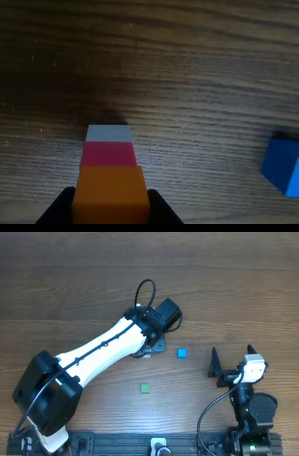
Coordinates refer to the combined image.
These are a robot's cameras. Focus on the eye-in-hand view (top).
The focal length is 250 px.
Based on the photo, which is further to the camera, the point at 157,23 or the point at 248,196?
the point at 248,196

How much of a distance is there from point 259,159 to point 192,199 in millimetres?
52

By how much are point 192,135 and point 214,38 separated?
0.198 feet

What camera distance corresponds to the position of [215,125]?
16.7 cm

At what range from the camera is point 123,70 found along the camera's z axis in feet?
0.484

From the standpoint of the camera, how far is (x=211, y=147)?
0.562 ft

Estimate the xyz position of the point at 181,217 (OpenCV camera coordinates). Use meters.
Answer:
(0.022, 0.075, 0.183)

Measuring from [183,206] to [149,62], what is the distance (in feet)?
0.339

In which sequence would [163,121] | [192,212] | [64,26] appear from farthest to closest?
[192,212] > [163,121] > [64,26]

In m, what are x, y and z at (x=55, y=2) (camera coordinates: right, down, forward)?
(-0.052, -0.061, 0.131)

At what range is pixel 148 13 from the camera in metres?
0.141

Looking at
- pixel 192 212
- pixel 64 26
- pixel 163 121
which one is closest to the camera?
pixel 64 26

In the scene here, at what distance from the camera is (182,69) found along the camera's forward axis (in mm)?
153

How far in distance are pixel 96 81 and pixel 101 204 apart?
0.085m

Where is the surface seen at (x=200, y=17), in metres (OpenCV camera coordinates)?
(0.028, -0.053, 0.147)

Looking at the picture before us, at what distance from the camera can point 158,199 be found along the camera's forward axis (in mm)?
87

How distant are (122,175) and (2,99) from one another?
97 millimetres

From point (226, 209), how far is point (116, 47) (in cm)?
13.6

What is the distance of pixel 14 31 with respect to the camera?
131 millimetres

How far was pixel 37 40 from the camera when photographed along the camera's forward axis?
135mm

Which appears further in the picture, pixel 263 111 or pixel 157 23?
pixel 263 111

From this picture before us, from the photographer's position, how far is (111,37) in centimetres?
14.1

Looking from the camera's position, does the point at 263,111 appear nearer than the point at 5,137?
No
